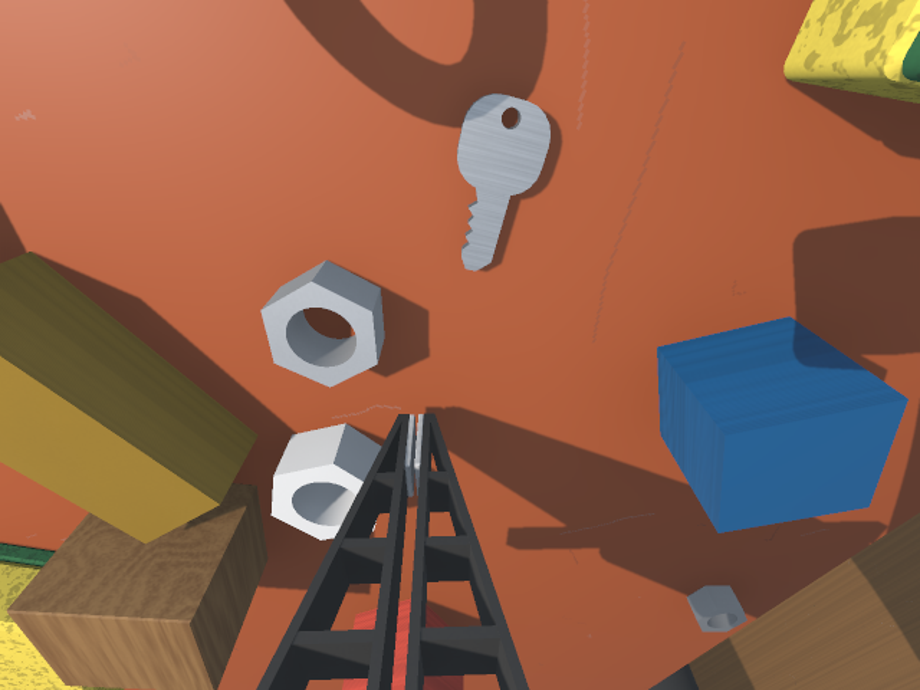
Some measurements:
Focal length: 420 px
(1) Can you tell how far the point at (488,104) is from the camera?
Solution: Around 8.5 cm
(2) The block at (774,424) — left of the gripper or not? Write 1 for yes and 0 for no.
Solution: 0
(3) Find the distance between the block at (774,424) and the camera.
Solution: Around 8.9 cm
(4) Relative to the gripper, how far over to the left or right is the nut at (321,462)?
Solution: 2.8 cm left
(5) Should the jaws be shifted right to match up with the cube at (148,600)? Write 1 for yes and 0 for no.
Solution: 0
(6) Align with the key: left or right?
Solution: Right
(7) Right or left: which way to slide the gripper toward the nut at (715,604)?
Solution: Right
